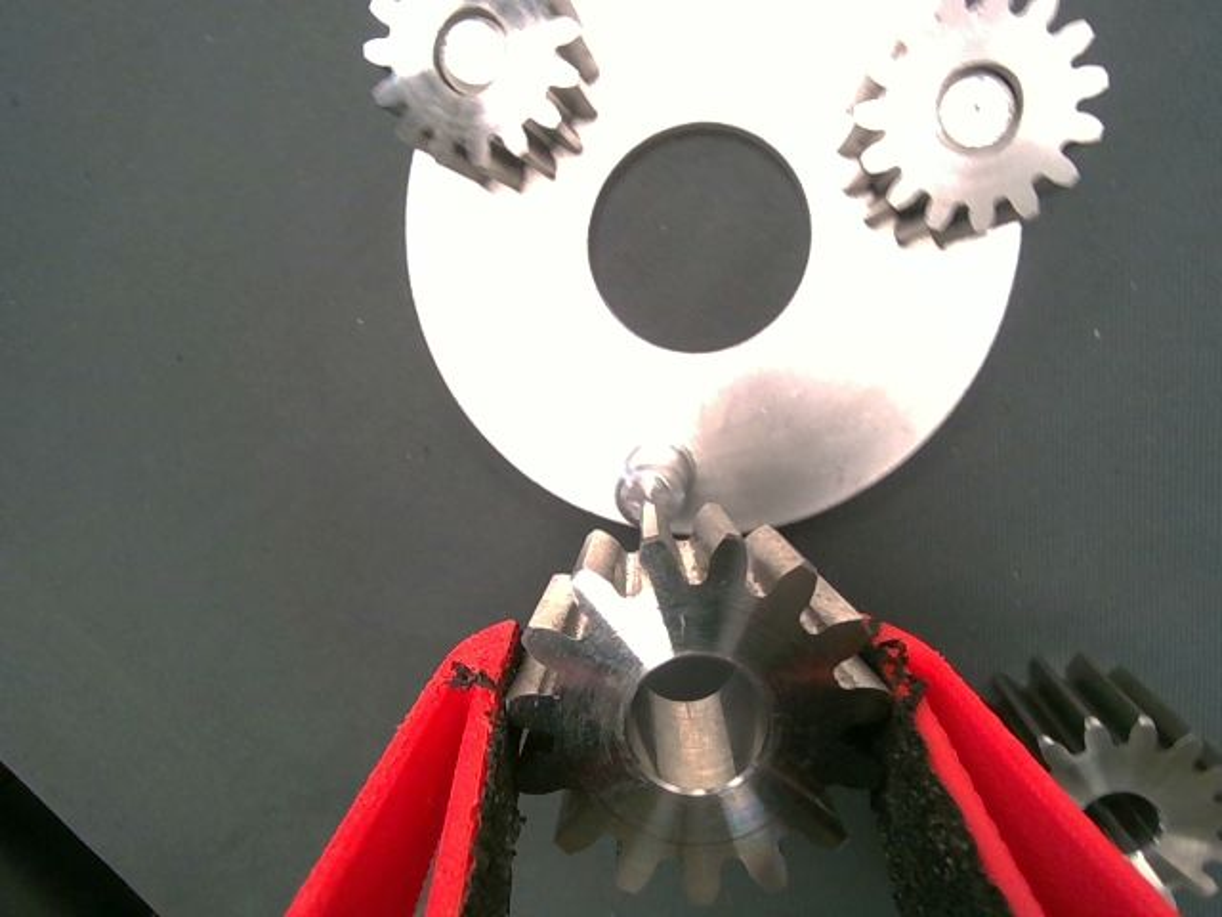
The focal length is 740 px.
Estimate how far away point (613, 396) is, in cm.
17.1
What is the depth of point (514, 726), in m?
0.081
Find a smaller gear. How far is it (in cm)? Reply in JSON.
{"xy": [969, 119], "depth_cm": 12.5}
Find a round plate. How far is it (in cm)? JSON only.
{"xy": [791, 419], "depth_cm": 16.6}
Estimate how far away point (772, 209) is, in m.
0.163
